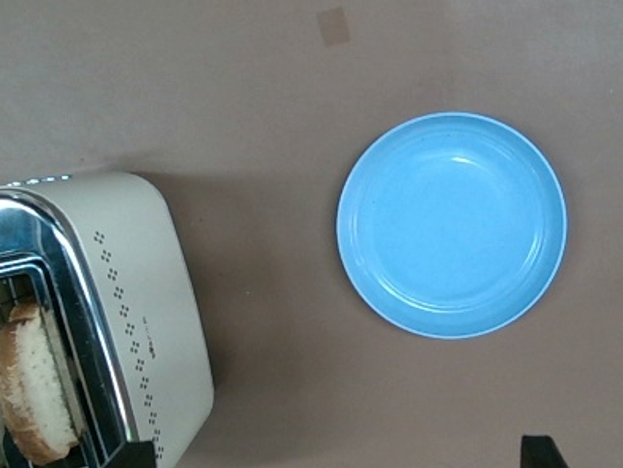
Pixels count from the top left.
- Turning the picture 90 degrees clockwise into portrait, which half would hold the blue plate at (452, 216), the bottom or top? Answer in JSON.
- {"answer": "bottom"}
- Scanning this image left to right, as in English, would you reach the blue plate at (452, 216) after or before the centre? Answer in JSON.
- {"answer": "after"}
